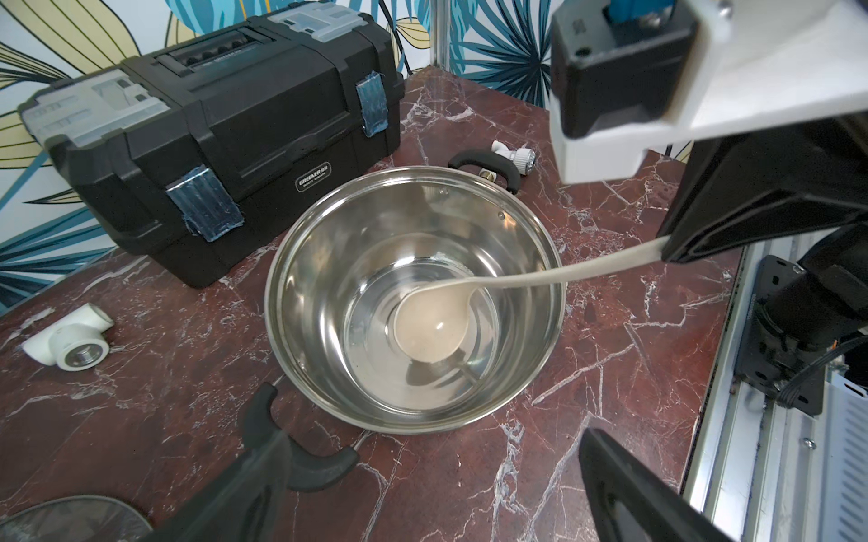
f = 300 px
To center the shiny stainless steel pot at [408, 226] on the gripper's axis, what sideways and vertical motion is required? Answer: Left by 0.031 m, down by 0.039 m.
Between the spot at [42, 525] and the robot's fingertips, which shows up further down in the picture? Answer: The spot at [42, 525].
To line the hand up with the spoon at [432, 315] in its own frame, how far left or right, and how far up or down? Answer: Left by 0.001 m, down by 0.092 m.
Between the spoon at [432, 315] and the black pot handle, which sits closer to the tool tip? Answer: The spoon.
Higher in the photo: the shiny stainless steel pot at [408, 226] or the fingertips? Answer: The shiny stainless steel pot at [408, 226].
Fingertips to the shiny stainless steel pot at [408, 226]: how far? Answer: About 0.303 m.
